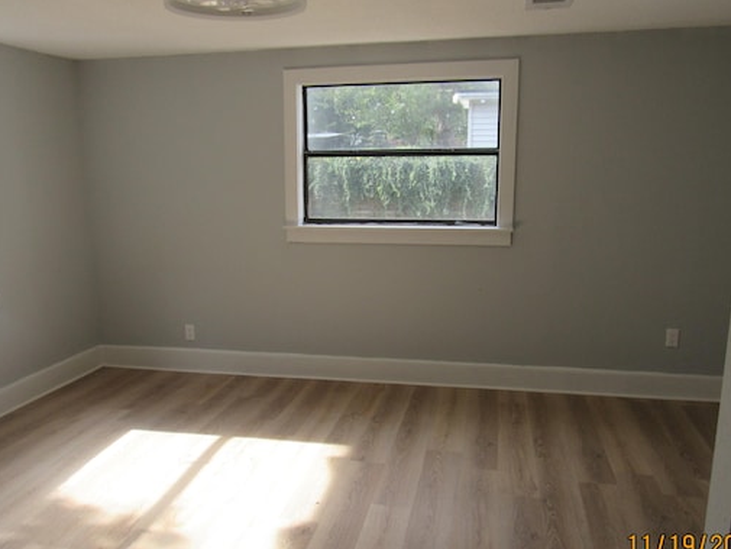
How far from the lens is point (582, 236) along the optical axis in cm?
407

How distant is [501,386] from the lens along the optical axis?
431 centimetres

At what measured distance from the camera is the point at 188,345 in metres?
4.75

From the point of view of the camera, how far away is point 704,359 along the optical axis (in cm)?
405

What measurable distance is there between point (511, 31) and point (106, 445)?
3300 millimetres

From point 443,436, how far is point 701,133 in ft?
7.76

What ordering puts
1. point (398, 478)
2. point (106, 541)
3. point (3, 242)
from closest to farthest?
point (106, 541), point (398, 478), point (3, 242)

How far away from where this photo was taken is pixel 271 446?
346 cm

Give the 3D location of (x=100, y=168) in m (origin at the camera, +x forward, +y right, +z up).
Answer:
(4.65, -1.93, 0.77)

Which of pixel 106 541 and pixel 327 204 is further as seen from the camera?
pixel 327 204

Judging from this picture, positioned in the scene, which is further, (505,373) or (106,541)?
(505,373)

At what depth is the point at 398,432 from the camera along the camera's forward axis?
11.9ft

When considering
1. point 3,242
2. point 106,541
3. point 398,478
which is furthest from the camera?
point 3,242

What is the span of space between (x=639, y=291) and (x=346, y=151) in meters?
2.11

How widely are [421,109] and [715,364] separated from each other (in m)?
2.49

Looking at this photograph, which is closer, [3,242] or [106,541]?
[106,541]

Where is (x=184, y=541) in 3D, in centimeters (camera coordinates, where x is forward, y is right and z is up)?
(257, -74, -109)

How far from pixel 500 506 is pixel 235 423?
1683mm

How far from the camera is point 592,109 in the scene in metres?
3.94

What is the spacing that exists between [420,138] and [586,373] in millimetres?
1900

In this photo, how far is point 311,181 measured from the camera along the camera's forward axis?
4440 millimetres

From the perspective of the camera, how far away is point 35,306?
420 cm

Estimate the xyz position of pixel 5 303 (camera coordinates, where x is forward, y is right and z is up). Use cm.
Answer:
(393, -223, -18)
